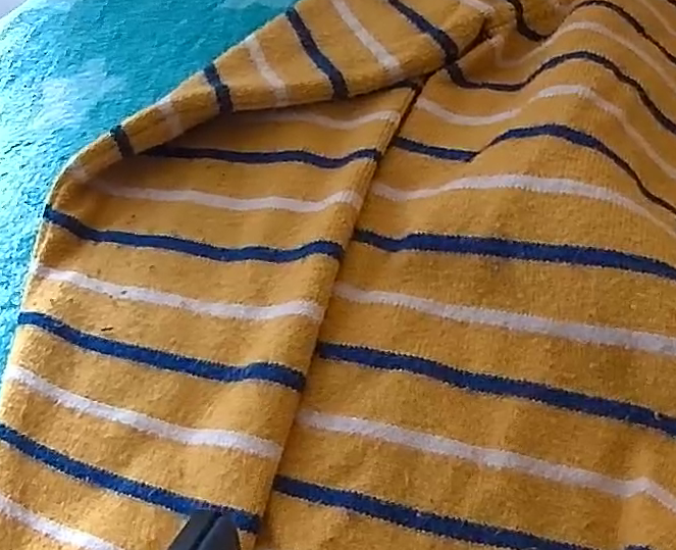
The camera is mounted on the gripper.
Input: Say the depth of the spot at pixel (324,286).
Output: 18.6cm.
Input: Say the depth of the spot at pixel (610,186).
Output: 16.9cm.
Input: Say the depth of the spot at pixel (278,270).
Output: 19.8cm.
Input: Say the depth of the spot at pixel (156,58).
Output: 30.1cm.
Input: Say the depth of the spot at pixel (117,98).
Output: 29.0cm.
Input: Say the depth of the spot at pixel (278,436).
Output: 16.6cm.
